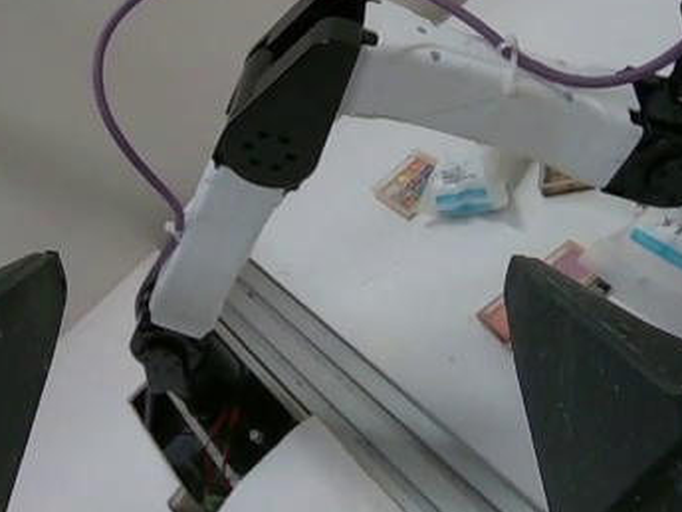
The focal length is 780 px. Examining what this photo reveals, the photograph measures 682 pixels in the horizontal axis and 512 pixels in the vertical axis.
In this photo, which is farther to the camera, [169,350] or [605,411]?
[169,350]

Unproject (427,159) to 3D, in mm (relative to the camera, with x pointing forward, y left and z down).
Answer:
(849, -93, -106)

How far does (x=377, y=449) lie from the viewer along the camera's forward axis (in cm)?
65.1

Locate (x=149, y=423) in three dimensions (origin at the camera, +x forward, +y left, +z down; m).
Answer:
(0.790, 0.192, 0.166)

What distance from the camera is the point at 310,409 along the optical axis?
714 millimetres

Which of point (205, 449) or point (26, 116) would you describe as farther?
point (26, 116)

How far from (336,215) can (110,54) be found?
12.58 inches

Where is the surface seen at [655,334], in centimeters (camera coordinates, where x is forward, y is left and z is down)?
(10.5, -4.1, 1.0)

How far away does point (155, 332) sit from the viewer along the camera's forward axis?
2.149 feet

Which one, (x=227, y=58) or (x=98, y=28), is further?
(x=227, y=58)

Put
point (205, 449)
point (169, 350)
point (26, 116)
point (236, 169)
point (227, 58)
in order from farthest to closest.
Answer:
point (227, 58)
point (26, 116)
point (205, 449)
point (169, 350)
point (236, 169)

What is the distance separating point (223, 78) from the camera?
0.95 m

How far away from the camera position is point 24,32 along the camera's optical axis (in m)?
0.81

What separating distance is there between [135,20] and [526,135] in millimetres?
563

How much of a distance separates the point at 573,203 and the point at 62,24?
1.872 feet

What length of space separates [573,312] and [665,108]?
16.00 inches

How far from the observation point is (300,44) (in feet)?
1.44

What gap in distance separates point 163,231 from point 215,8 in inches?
11.27

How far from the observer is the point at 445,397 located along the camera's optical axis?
64.6cm

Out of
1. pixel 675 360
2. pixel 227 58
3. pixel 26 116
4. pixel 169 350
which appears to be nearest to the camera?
pixel 675 360

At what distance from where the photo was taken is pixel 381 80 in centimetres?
44.9

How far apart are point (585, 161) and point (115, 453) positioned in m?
0.55

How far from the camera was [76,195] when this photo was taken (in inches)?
35.77
